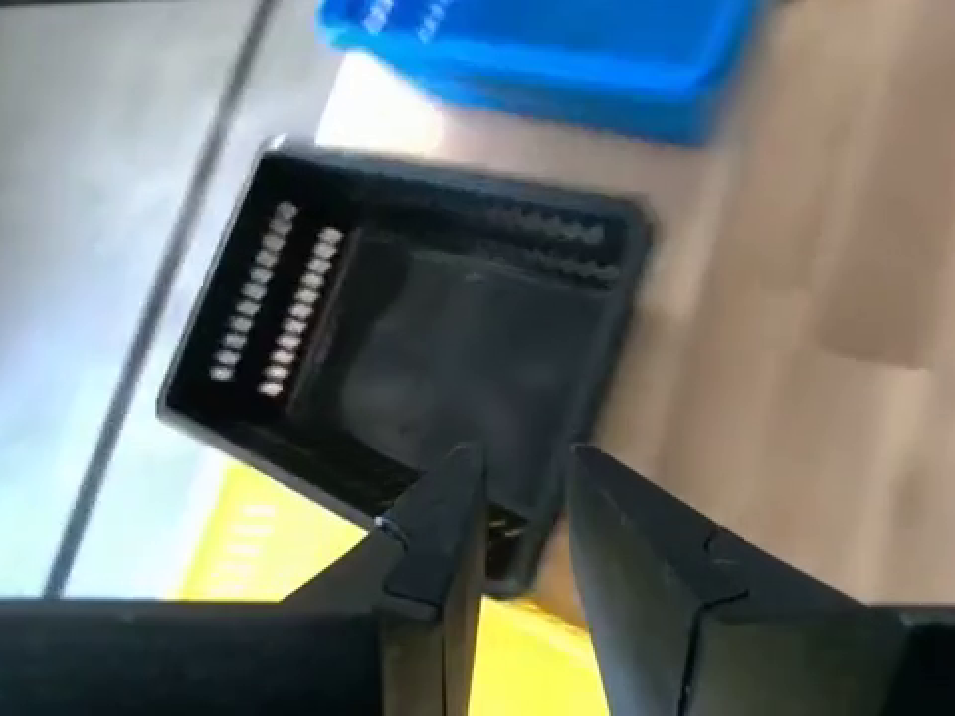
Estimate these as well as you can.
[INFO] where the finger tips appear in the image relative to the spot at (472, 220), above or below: below
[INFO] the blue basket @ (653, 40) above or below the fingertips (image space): above
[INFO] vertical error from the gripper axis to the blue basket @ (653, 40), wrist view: up by 9.4 centimetres
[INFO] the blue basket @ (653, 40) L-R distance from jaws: right by 6.8 centimetres
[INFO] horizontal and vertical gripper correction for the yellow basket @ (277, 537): left by 10.8 centimetres / down by 12.9 centimetres
